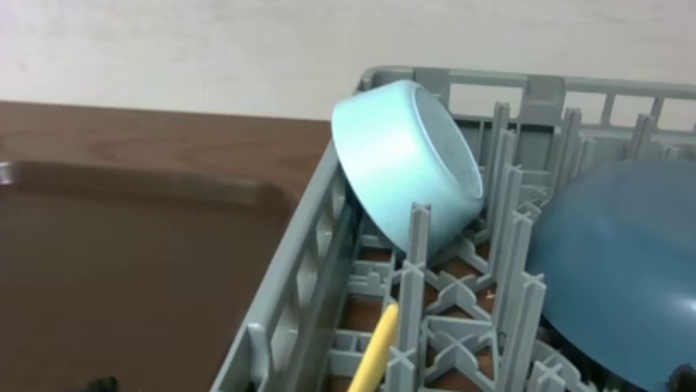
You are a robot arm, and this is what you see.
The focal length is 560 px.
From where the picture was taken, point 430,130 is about 33.1 cm away.
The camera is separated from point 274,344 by 22.8 cm.
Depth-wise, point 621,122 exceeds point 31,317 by 13.0 cm.
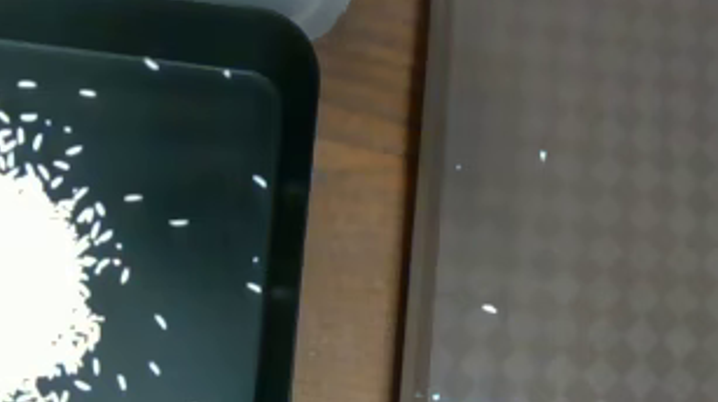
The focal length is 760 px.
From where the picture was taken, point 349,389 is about 30.3 cm away.
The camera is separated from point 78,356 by 28.1 cm.
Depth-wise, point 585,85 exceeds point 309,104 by 5.1 cm.
